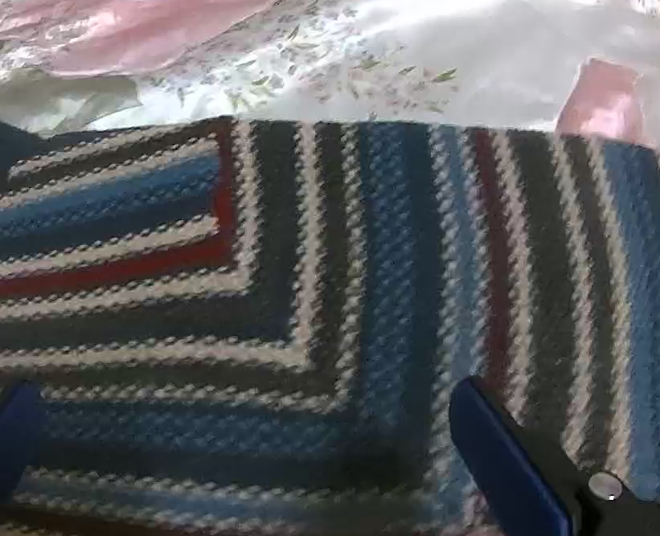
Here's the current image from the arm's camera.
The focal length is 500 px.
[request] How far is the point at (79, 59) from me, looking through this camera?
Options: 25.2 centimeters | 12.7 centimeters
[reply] 25.2 centimeters
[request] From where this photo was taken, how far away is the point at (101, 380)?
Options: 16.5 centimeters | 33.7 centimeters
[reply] 16.5 centimeters
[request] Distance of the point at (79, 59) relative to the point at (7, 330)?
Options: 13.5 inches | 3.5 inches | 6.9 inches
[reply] 6.9 inches
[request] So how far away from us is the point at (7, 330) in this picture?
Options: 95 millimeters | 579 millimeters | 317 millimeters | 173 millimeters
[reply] 173 millimeters
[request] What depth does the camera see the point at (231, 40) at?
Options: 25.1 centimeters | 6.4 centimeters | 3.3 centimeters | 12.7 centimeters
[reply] 25.1 centimeters
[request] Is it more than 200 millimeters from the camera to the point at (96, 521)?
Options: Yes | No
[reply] No
